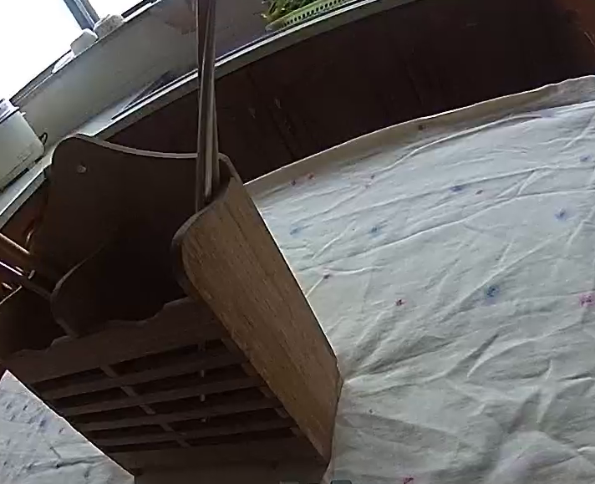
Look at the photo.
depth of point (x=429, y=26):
109.0 cm
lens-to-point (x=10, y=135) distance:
166.1 cm
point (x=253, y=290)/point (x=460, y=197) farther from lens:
point (x=460, y=197)
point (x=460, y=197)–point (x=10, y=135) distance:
177.5 cm
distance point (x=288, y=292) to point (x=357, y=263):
12.7 cm
